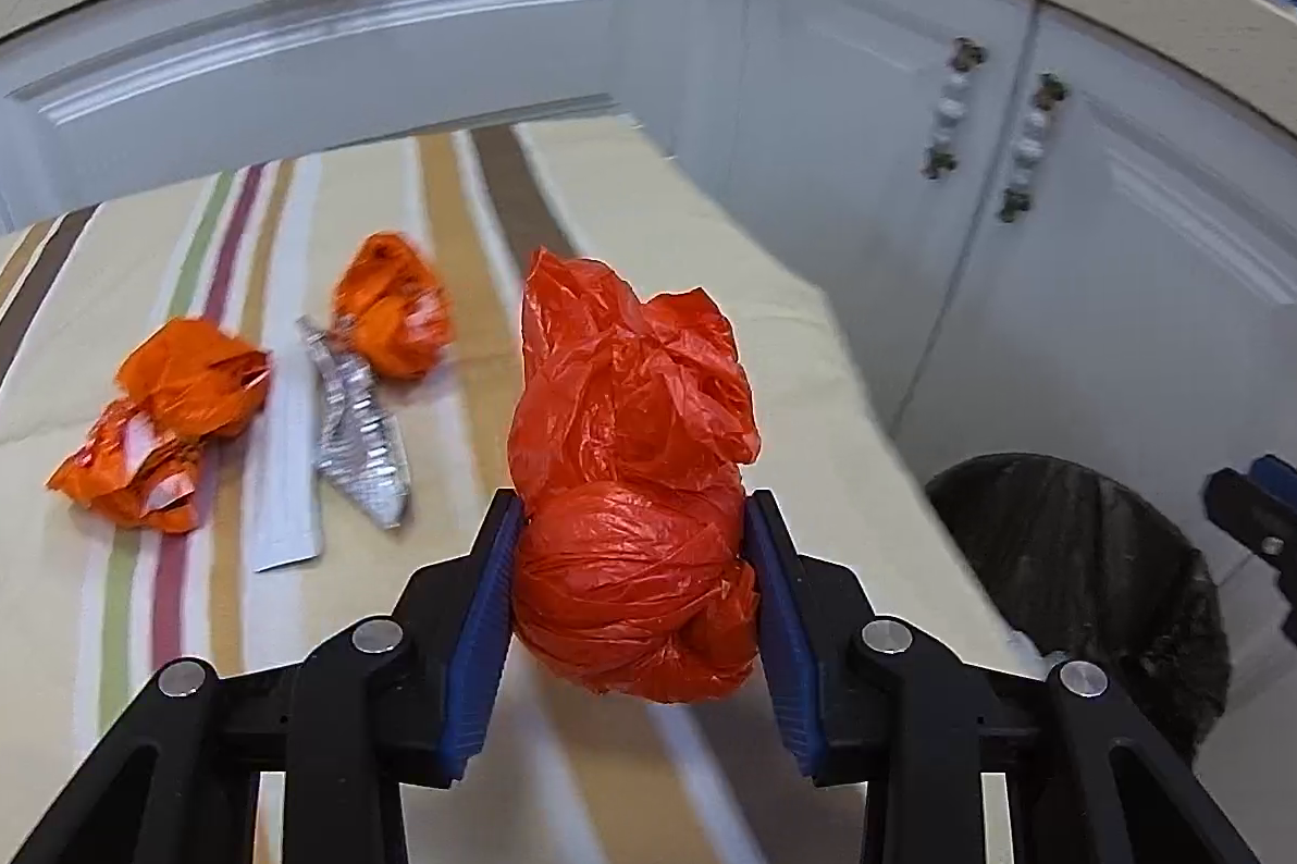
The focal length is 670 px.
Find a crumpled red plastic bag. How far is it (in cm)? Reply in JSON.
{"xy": [635, 503], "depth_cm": 10.5}
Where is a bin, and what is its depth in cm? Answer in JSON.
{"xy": [1071, 568], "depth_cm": 41.5}
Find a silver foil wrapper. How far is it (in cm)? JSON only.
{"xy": [358, 437], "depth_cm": 18.2}
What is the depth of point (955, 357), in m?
0.548
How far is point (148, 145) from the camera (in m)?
0.490
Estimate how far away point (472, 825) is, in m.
0.118
